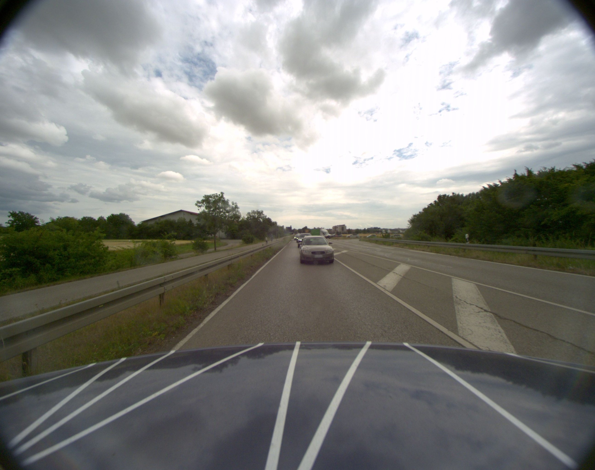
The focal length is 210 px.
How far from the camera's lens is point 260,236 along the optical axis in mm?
54607

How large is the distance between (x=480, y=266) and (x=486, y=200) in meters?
13.5

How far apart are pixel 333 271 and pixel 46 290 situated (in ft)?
33.7

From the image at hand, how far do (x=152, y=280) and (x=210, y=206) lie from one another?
599 inches

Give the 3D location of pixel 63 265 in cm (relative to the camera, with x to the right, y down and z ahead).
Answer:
(-934, 112, 828)

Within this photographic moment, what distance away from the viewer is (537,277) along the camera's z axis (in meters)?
7.09

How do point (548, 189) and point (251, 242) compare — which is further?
point (251, 242)

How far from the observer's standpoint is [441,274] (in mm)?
7905

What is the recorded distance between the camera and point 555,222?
14.4 meters

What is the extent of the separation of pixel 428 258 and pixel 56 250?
1774 centimetres

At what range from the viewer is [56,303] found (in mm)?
5544

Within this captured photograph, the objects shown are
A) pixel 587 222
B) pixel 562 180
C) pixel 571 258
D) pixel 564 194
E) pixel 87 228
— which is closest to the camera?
pixel 571 258

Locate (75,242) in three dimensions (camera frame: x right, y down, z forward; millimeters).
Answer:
(-9825, 229, 9214)

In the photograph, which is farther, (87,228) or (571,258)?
(87,228)

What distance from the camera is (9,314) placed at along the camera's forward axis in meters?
4.78

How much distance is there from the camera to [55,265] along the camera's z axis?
25.8 feet

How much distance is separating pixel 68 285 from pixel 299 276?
27.8 ft

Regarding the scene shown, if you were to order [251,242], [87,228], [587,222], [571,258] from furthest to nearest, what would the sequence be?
[87,228]
[251,242]
[587,222]
[571,258]

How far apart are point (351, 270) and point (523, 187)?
60.6 feet

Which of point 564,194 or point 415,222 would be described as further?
point 415,222

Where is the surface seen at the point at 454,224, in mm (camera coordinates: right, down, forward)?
(21412, -1725, 28783)

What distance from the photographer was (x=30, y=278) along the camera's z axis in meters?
7.61

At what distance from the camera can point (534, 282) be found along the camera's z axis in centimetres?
653
